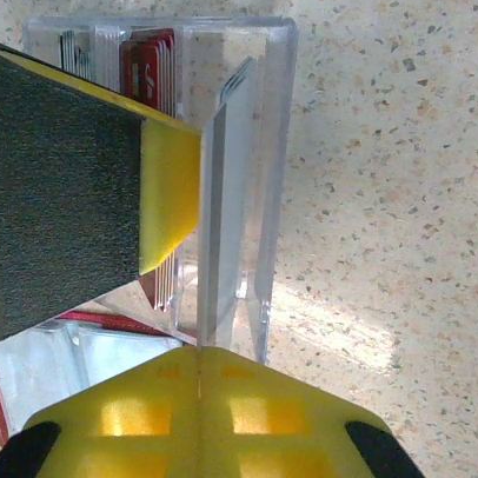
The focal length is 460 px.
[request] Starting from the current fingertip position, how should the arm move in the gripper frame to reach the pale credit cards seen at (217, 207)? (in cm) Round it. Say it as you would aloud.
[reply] zero centimetres to the right / two centimetres up / three centimetres forward
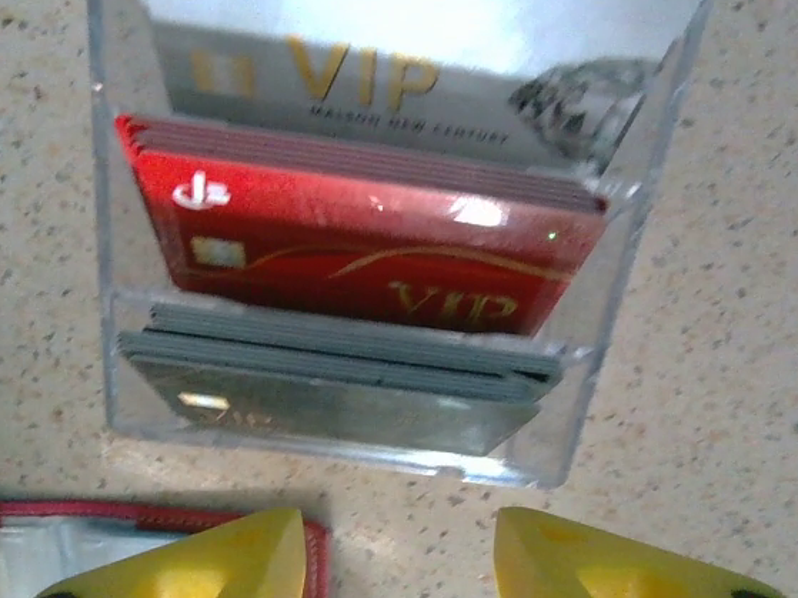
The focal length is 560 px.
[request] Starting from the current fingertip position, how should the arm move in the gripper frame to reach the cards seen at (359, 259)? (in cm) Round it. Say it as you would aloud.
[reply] one centimetre to the left / three centimetres up / four centimetres forward
